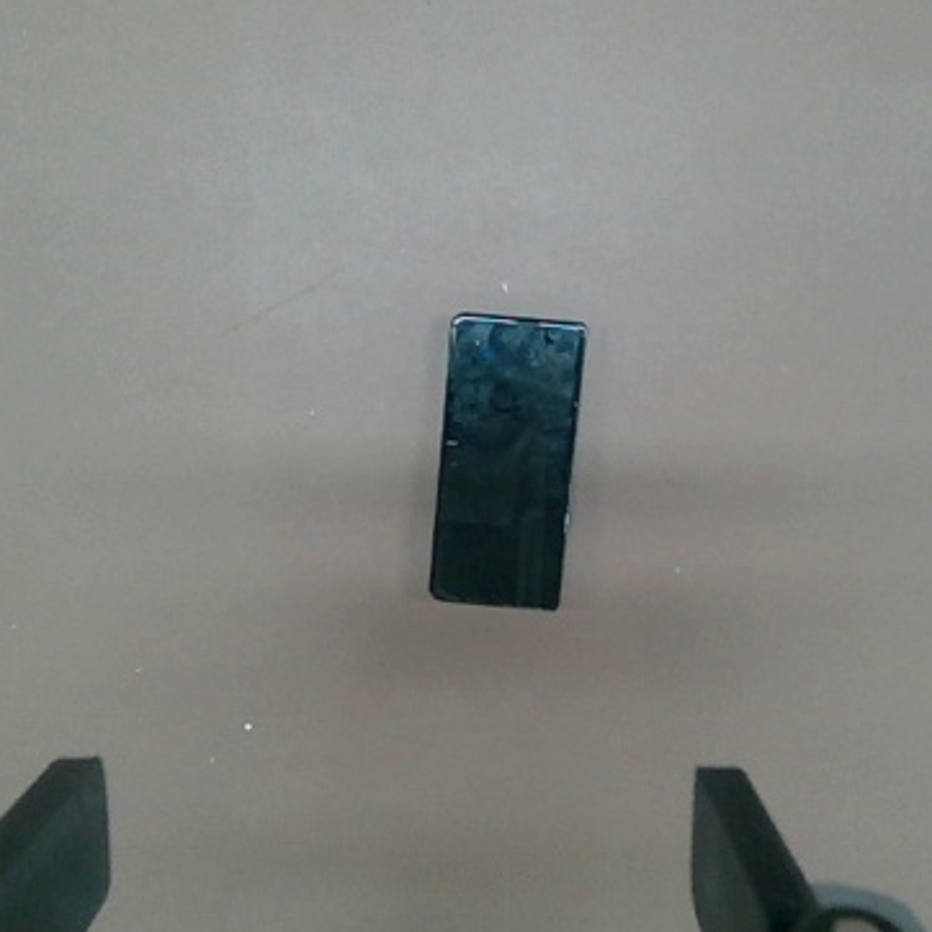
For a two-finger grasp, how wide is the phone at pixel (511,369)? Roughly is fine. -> 0.07 m.
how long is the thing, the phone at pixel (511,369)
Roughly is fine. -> 0.15 m.
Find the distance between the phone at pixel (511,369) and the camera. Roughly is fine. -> 0.53 m.
